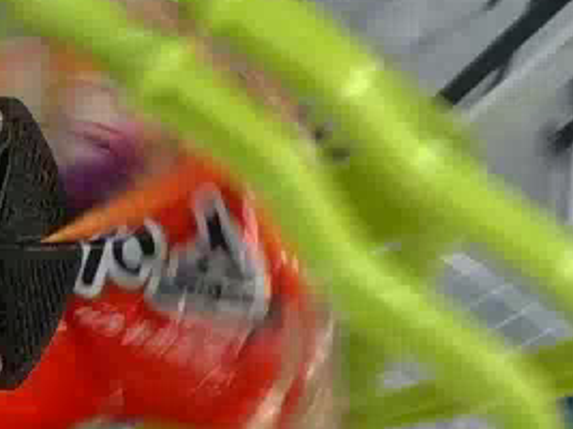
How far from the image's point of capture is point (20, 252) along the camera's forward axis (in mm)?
155

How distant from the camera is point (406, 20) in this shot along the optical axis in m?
2.05

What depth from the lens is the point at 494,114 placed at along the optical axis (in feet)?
1.26

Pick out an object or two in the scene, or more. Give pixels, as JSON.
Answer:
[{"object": "red-orange snack bag", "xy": [200, 318]}]

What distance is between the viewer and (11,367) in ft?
0.50

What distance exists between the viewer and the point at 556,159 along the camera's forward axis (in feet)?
6.72
